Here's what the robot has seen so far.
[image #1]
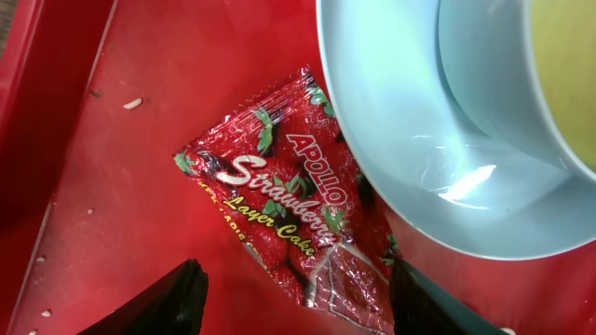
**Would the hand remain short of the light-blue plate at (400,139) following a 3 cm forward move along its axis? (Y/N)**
Y

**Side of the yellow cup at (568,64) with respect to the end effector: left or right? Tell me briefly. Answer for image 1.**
Right, as far as I can tell.

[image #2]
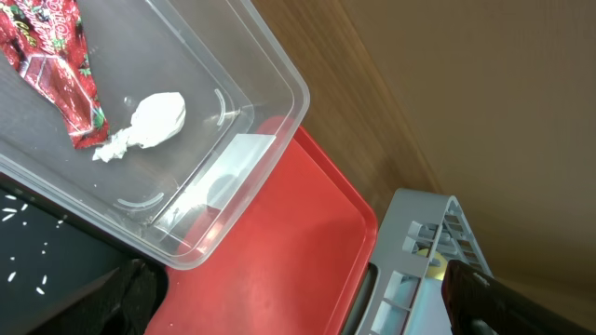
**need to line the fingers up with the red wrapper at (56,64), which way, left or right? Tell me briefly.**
The red wrapper at (56,64)? left.

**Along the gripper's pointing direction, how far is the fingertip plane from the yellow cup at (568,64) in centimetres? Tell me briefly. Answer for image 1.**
1.0 cm from the fingertips.

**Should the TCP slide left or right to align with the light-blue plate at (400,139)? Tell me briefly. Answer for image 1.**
My answer: right.

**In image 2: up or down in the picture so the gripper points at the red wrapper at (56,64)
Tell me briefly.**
Go up.

